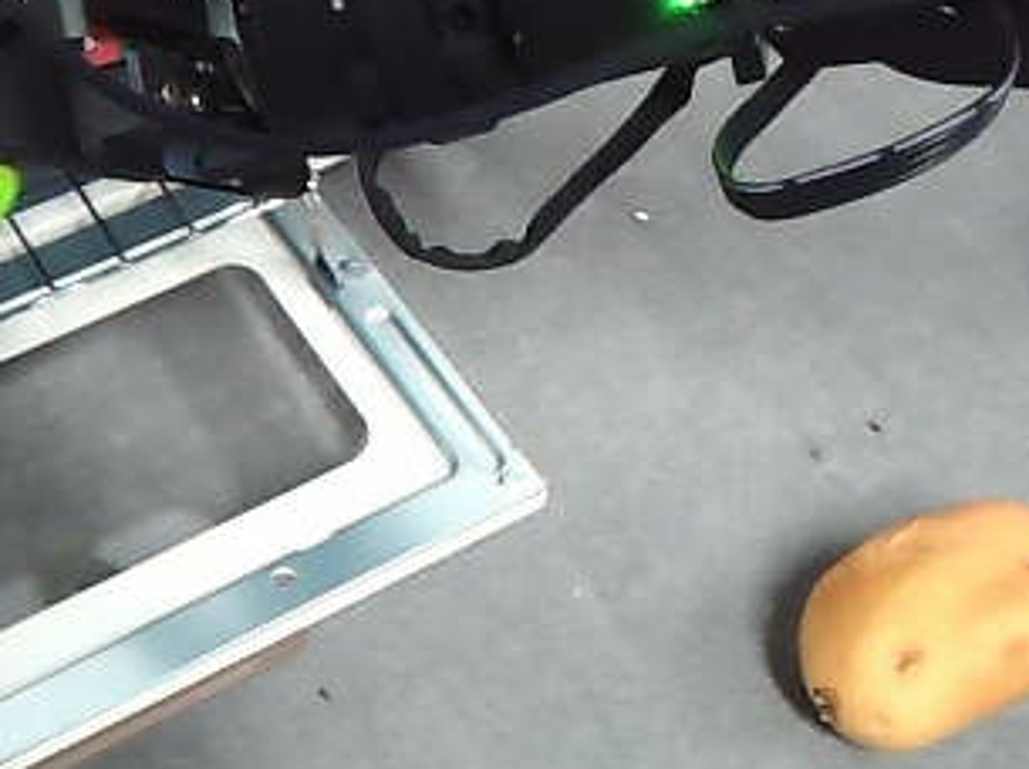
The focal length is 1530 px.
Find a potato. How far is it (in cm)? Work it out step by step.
Pixel: (956, 612)
Edge pixels: (906, 524), (1000, 711)
Size in the image = sqrt((1000 - 906)**2 + (711 - 524)**2) = 209 px
Real size ~ 6.0 cm
Distance from the camera = focal length * real size / size in the image = 1530 * 6.0 / 209 = 43.9 cm
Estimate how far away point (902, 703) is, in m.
0.438
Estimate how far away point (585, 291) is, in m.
0.553
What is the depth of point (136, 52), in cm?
35.6
